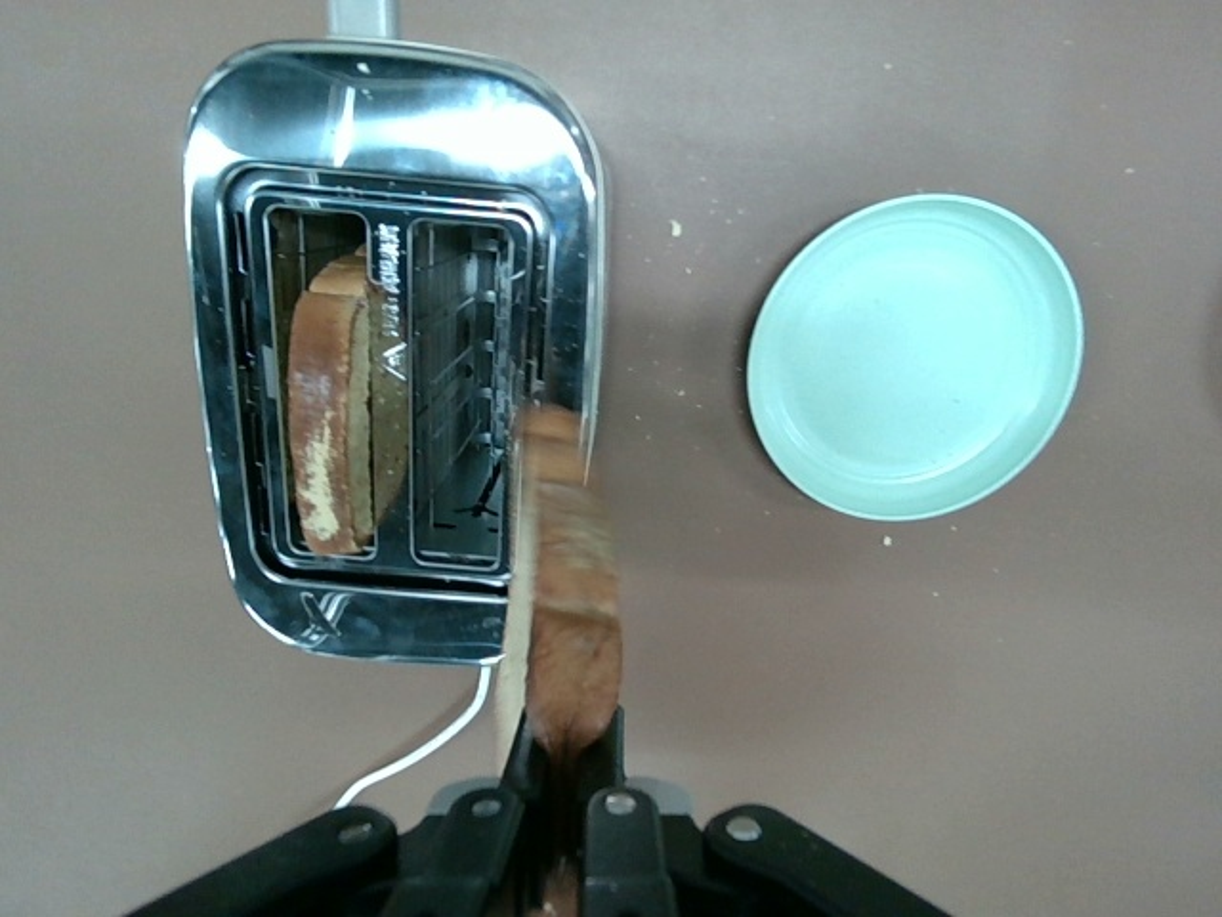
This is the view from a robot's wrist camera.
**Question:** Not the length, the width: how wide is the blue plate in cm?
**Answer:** approximately 19.8 cm

